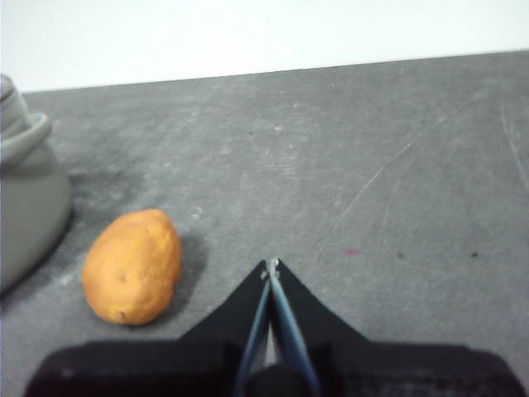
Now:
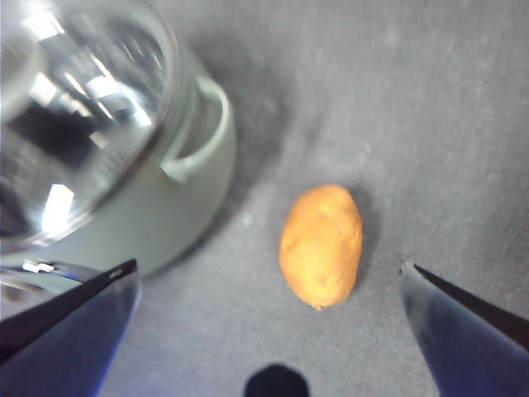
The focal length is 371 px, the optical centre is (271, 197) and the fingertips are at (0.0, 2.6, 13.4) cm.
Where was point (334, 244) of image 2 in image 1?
[139, 239]
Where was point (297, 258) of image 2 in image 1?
[96, 257]
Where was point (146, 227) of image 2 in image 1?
out of view
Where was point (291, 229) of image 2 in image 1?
[99, 241]
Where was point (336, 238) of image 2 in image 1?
[143, 234]
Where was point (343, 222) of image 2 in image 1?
[153, 224]
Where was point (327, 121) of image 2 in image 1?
[166, 198]
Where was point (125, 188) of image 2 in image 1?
out of view
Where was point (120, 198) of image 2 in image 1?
out of view
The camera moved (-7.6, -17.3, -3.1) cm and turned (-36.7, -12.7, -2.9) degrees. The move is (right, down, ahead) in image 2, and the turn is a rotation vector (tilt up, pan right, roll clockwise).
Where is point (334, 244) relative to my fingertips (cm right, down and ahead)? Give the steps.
Same point in image 1: (139, 239)
Lens distortion: small
Without the rotation = (139, 239) rotated by (36.7, 12.7, 2.9) degrees = (221, -21)
Parallax in y = -21 - 244 = -265 px
Pixels from centre = -21 - 197 = -218 px
Depth = (focal length * move down - pixels from centre * move ahead) / parallax = (371 * (-17.3) - (-218) * (-3.1)) / (-265) = (-6418.3 - 675.8) / (-265) = -7094.1 / (-265) = 26.8 cm
Right of the camera = (x - centre x) * depth / focal length = (334 - 271) * 26.8 / 371 = 4.6 cm
Down from the camera = (y - centre y) * depth / focal length = (244 - 197) * 26.8 / 371 = 3.4 cm
Offset = (right, down, depth) - fingertips = (4.6, 3.4, 26.8) - (0.0, 2.6, 13.4) = (4.6, 0.8, 13.4) cm
Would the fingertips close on that exact spot? no
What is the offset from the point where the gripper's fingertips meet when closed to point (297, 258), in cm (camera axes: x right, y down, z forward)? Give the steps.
Same point in image 1: (96, 257)
Lens distortion: small
Without the rotation = (96, 257) rotated by (36.7, 12.7, 2.9) degrees = (180, 0)
Parallax in y = 0 - 258 = -258 px
Pixels from centre = 0 - 197 = -197 px
Depth = (focal length * move down - pixels from centre * move ahead) / parallax = (371 * (-17.3) - (-197) * (-3.1)) / (-258) = (-6418.3 - 610.7) / (-258) = -7029 / (-258) = 27.2 cm
Right of the camera = (x - centre x) * depth / focal length = (297 - 271) * 27.2 / 371 = 1.9 cm
Down from the camera = (y - centre y) * depth / focal length = (258 - 197) * 27.2 / 371 = 4.5 cm
Offset = (right, down, depth) - fingertips = (1.9, 4.5, 27.2) - (0.0, 2.6, 13.4) = (1.9, 1.9, 13.8) cm
Would the fingertips close on that exact spot? no
